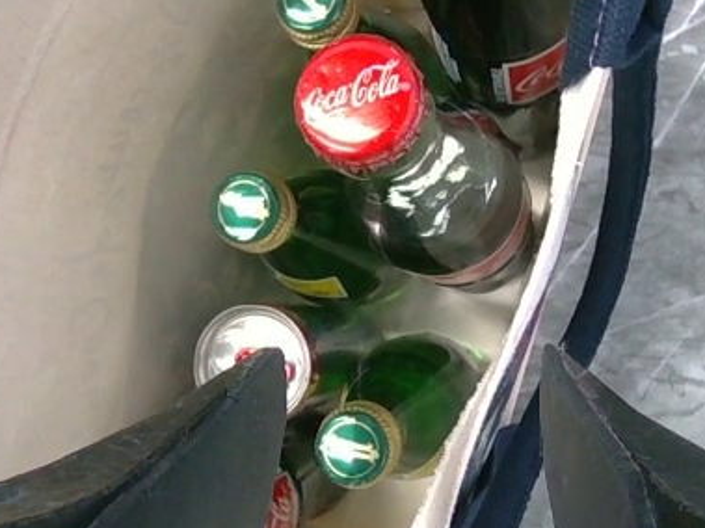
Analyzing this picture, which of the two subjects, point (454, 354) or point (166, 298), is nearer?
point (166, 298)

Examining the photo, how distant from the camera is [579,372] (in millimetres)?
123

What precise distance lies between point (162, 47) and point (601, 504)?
0.239 meters

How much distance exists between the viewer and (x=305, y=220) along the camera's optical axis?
29.7 cm

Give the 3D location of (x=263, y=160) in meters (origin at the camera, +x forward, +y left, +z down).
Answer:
(0.374, 0.044, -0.052)

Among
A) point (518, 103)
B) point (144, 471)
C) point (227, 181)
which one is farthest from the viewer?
point (518, 103)

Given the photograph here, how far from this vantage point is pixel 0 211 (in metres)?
0.234

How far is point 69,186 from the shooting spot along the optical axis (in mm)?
259

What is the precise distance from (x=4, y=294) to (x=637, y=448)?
210 mm

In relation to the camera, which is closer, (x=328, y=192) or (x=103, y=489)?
(x=103, y=489)

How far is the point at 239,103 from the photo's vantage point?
0.340 metres

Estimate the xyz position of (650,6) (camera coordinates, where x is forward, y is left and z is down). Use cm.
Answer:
(15.9, -6.7, -5.8)

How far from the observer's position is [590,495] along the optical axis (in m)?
0.093

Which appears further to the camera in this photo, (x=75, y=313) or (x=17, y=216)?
(x=75, y=313)

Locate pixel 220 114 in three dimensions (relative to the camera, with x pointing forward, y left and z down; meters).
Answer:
(0.329, 0.057, -0.066)

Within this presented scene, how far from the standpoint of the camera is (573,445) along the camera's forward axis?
10.6cm

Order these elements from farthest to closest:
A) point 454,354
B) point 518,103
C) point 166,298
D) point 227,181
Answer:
point 454,354
point 166,298
point 518,103
point 227,181

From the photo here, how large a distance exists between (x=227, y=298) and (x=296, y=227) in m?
0.098

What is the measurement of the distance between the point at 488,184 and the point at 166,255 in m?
0.157

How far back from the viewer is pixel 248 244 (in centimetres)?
26.0

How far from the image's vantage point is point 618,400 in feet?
0.356
